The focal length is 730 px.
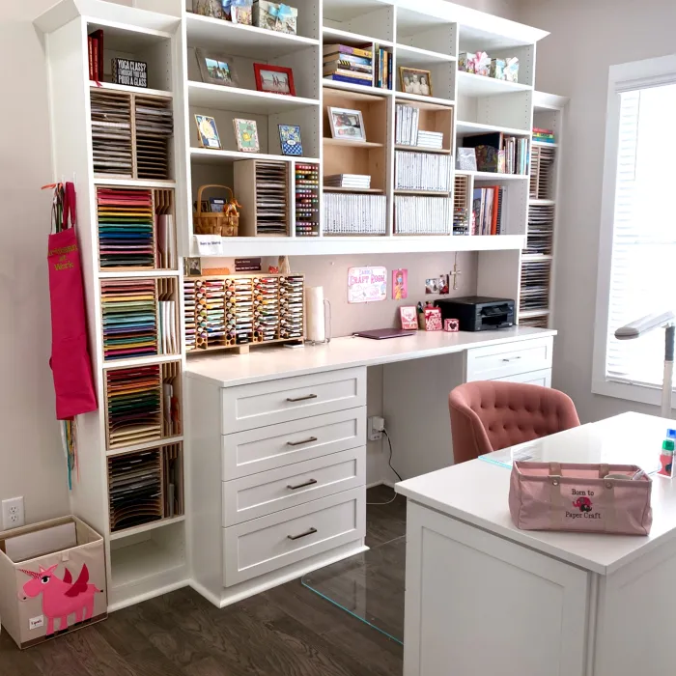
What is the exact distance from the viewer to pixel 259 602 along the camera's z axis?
302cm

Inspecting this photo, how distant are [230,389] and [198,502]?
573mm

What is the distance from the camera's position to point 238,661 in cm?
261

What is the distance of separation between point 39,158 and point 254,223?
0.90 metres

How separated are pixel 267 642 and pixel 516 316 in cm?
256

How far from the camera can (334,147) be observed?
374cm

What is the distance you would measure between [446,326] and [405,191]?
35.2 inches

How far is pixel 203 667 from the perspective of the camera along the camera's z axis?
2.57 meters

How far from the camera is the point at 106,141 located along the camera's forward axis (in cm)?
277

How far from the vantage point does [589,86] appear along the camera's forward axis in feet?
14.8

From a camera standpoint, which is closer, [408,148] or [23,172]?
[23,172]

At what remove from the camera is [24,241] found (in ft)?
9.55

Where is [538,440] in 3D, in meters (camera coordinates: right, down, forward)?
(0.71, 0.37, 2.58)

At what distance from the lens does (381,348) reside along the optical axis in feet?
11.9

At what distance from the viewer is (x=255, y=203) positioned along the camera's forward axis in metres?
3.14

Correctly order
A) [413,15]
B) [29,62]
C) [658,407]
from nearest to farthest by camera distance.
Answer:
1. [29,62]
2. [413,15]
3. [658,407]

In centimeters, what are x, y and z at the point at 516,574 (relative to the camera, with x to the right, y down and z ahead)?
(44, 59, 181)

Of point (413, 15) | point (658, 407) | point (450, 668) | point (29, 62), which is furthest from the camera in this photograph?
point (658, 407)

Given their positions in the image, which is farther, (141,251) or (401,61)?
(401,61)

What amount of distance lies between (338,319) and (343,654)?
1.82 metres

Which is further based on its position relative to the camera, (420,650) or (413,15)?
(413,15)

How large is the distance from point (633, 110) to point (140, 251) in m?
3.07

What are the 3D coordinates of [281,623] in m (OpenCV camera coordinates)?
(-0.22, 1.12, 2.86)
